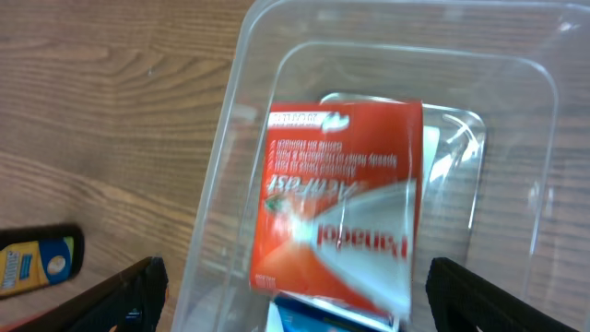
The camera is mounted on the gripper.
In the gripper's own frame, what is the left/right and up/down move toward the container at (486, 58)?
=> 4.8 inches right and 2.1 inches up
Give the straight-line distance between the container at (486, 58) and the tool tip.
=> 7.3 inches
